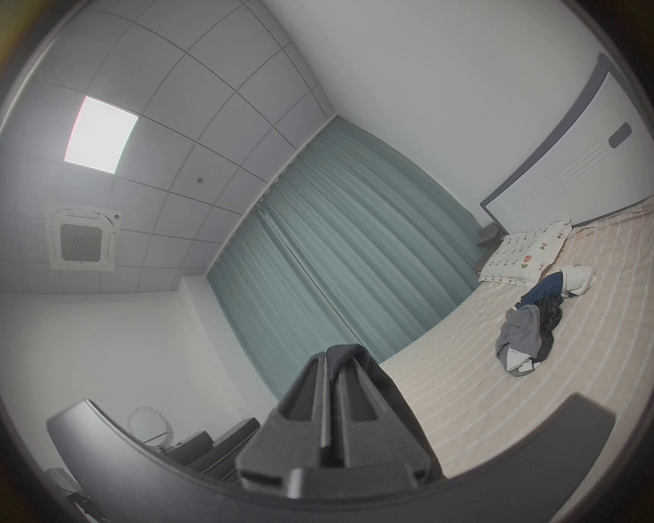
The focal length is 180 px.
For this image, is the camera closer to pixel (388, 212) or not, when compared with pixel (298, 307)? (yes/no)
yes
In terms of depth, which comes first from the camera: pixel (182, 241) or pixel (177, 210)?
pixel (177, 210)
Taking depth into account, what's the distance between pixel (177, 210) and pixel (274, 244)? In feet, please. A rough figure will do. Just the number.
4
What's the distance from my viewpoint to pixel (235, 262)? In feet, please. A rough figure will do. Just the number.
8
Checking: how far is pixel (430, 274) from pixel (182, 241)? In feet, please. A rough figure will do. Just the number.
10
